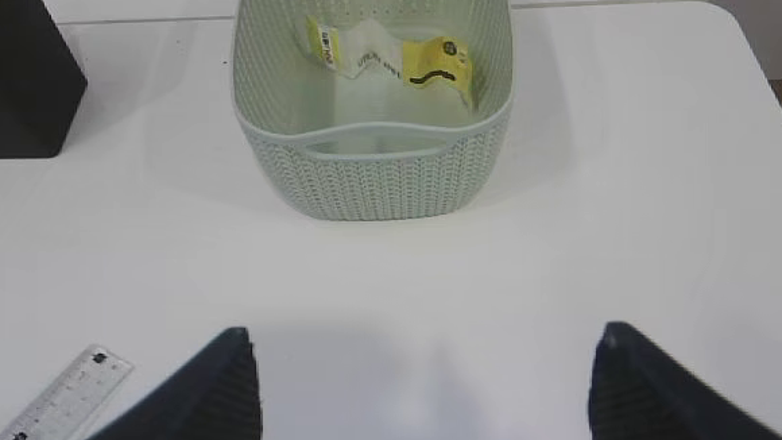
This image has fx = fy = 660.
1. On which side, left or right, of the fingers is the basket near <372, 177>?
left
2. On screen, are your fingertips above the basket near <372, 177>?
no
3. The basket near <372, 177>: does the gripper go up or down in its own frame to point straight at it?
down
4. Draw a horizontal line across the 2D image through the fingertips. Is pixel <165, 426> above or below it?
below
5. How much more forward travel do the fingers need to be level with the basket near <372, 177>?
23.1 cm
